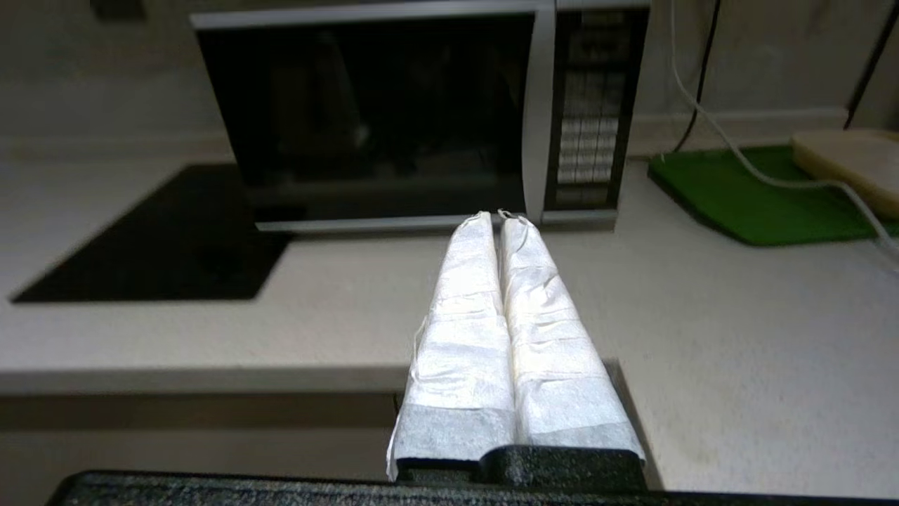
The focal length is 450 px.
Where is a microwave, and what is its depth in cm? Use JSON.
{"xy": [423, 111], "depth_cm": 52.1}
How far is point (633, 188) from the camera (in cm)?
68.3
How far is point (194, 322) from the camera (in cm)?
49.9
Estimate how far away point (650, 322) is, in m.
0.469
